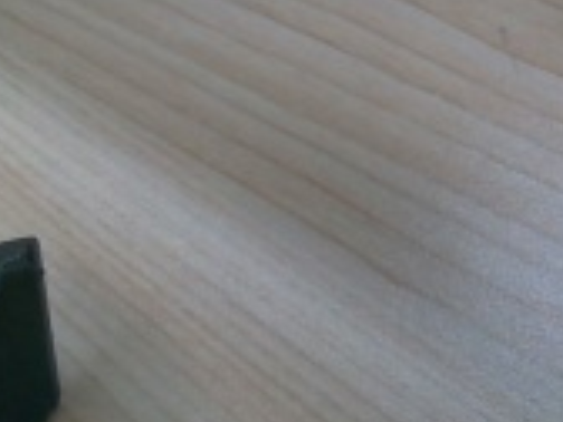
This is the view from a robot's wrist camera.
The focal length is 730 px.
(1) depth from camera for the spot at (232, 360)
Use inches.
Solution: About 4.8 inches
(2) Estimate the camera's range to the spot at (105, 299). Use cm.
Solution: About 12.8 centimetres
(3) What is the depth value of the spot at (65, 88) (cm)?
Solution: About 15.0 centimetres
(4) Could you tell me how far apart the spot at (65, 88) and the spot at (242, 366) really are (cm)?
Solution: About 6.9 centimetres
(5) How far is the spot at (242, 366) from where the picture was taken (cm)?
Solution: About 12.0 centimetres
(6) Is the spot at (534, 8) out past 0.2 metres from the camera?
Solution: No
